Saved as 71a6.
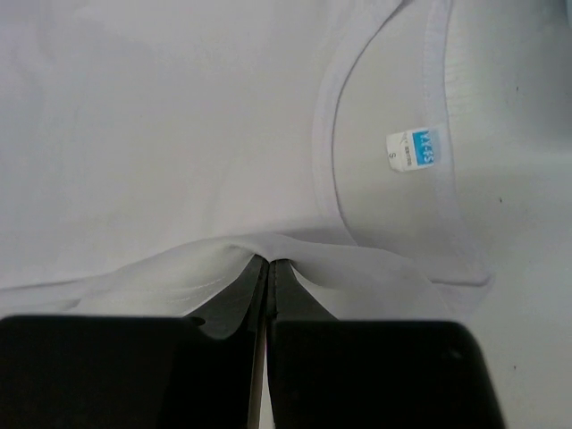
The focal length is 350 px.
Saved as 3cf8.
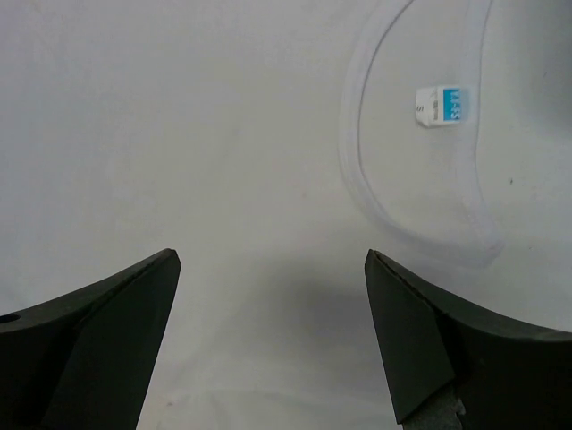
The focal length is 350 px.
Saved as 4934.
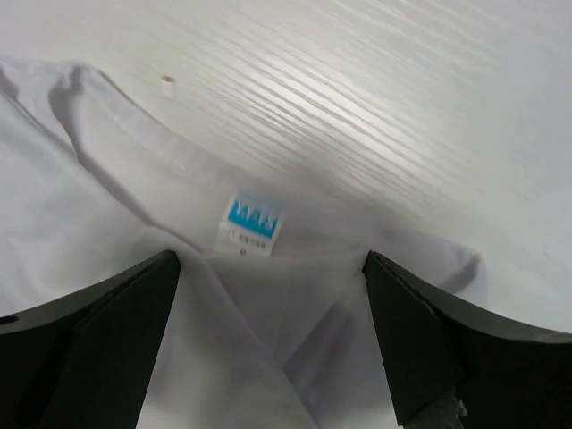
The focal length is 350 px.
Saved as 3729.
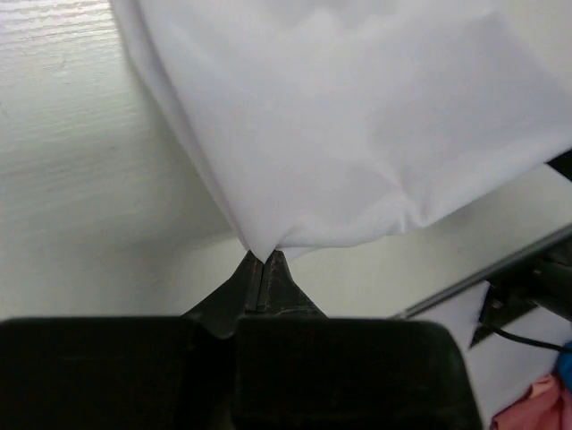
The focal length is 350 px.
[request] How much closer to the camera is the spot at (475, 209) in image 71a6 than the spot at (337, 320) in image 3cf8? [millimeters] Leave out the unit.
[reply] 34
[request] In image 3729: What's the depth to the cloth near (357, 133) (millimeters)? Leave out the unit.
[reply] 242
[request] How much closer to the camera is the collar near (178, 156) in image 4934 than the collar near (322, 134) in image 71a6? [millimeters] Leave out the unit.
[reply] 80
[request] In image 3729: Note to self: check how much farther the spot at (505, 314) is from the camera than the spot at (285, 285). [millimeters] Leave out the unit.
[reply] 370
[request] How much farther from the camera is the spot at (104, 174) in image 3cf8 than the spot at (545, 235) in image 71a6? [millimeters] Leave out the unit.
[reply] 73
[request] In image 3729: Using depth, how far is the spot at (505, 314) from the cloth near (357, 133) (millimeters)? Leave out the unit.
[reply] 391
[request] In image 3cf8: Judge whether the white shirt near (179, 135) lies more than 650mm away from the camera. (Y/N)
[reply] N.
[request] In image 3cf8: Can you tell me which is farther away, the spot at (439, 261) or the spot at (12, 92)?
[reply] spot at (12, 92)
